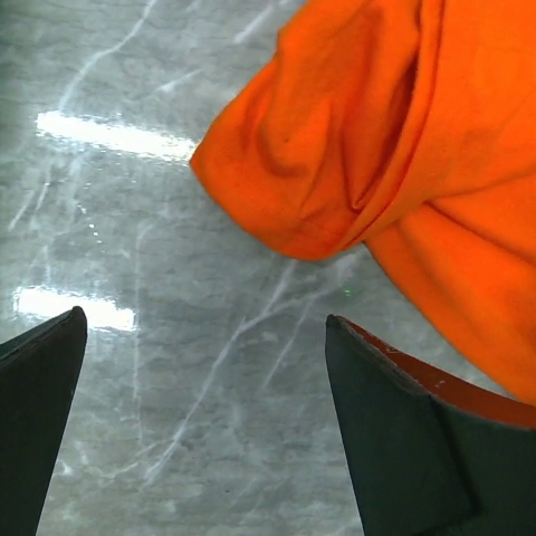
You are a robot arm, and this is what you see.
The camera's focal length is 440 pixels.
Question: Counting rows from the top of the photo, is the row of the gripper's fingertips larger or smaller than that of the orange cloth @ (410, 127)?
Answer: Larger.

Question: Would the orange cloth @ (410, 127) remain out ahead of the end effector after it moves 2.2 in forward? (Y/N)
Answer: Y.

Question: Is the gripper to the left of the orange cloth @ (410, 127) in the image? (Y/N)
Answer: Y.

